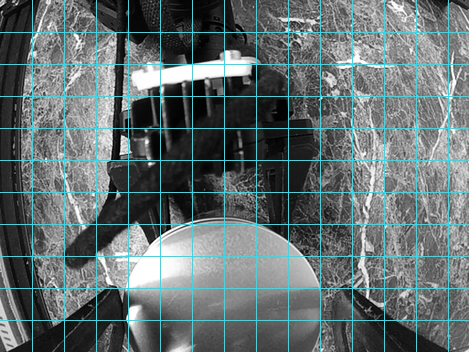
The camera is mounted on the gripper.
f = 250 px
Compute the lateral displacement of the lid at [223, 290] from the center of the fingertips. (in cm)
0.2 centimetres to the left
